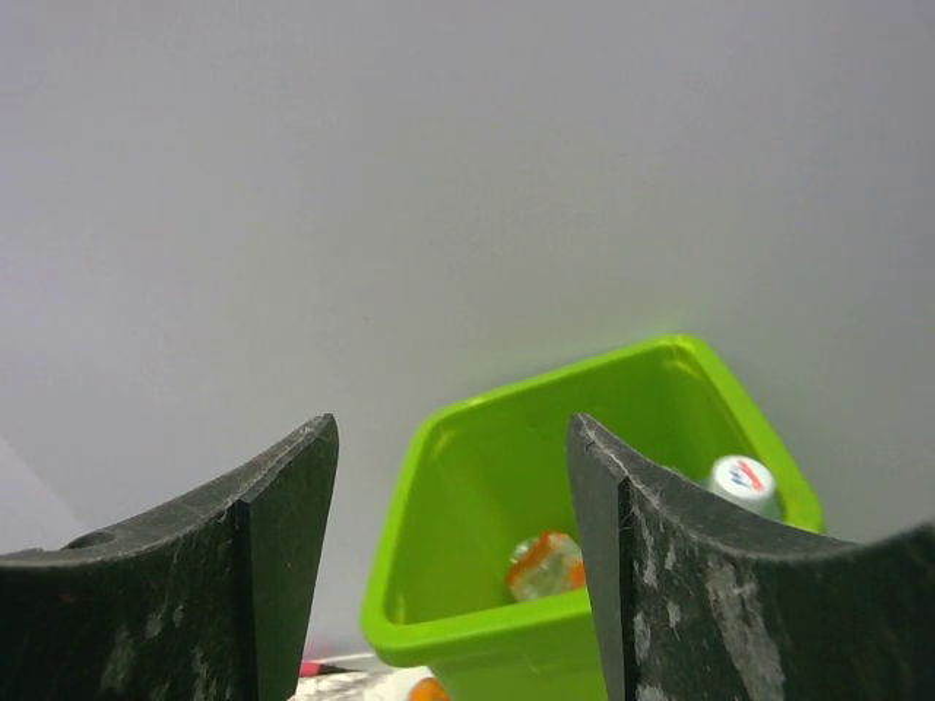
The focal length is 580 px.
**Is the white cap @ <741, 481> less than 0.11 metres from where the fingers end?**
No.

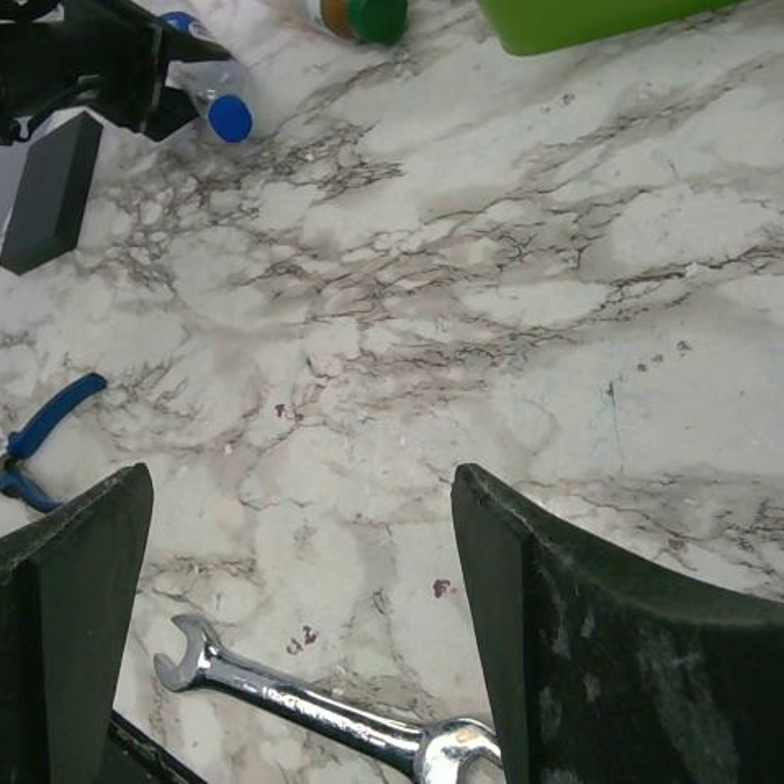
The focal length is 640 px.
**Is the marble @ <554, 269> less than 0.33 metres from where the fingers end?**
Yes.

